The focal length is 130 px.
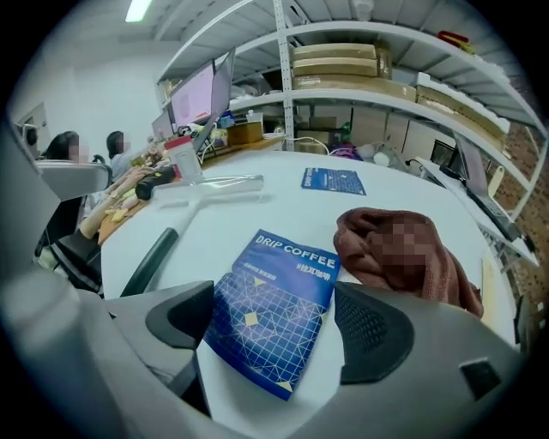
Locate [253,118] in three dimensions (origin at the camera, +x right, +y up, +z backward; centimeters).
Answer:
(-11.5, 70.8, -74.9)

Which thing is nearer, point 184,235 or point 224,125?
point 184,235

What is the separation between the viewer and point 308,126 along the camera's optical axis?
36.31 inches

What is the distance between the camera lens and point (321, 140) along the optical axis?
2.616 feet

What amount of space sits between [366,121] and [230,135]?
2021 mm

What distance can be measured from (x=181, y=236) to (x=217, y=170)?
291 millimetres

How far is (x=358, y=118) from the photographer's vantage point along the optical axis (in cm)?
138.3

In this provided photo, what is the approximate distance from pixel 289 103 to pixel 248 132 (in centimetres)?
37.6

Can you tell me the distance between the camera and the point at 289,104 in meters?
0.67

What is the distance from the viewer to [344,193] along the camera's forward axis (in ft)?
0.81

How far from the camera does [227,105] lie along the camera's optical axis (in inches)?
14.11

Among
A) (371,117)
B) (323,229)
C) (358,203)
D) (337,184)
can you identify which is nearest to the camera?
(323,229)

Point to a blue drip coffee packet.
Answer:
(270,314)

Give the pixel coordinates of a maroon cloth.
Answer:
[386,249]

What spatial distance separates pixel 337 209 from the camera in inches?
8.34

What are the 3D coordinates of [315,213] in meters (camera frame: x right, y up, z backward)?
(0.075, 0.015, -0.209)

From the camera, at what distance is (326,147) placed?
0.81m

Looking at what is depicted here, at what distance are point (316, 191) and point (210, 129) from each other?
1.426 ft

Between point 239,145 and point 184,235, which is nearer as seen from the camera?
point 184,235
